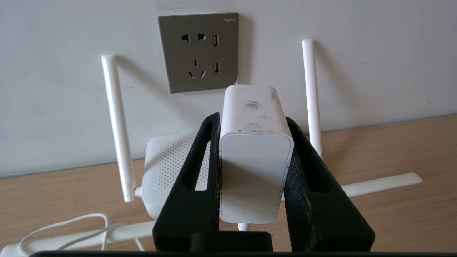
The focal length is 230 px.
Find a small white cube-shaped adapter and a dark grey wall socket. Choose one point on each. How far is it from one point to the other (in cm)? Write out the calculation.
Small white cube-shaped adapter: pixel (256, 142), depth ~ 8.9 cm
Dark grey wall socket: pixel (200, 35), depth ~ 26.3 cm
Difference in the image plane ~ 12.2 cm
Depth difference = 26.3 - 8.9 = 17.4 cm
Distance = sqrt(difference in the image plane**2 + depth difference**2) = sqrt(12.2**2 + 17.4**2) = 21.3 cm
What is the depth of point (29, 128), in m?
0.286
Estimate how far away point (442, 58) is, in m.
0.386
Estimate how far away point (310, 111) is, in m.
0.302
